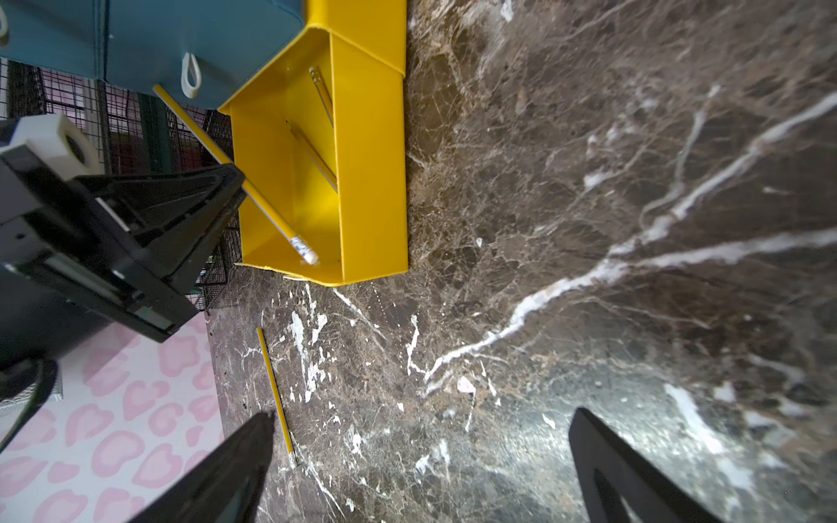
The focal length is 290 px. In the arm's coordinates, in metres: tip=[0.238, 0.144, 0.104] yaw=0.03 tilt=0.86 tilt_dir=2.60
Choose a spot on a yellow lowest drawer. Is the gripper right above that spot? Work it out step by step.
Yellow lowest drawer: pixel (350, 224)
Going straight down, the gripper lands at: (536, 355)
Gap right in the image ≈ -0.087 m
Gap up in the image ≈ 0.068 m
Image right, in the arm's axes = (cos(yaw), sin(yaw)) = (cos(0.03), sin(0.03)) = (1.000, 0.030)
Image up, in the arm's axes = (-sin(yaw), cos(yaw)) = (-0.030, 1.000)
Move = gap right * image right + gap up * image up = -0.087 * (1.000, 0.030) + 0.068 * (-0.030, 1.000) = (-0.089, 0.065) m
Target = tip + move = (0.238, 0.144) + (-0.089, 0.065) = (0.149, 0.209) m
Length of the move = sqrt((-0.089)^2 + 0.065^2) = 0.110 m
Lined up (within 0.02 m)? 0.110 >= 0.02, so no
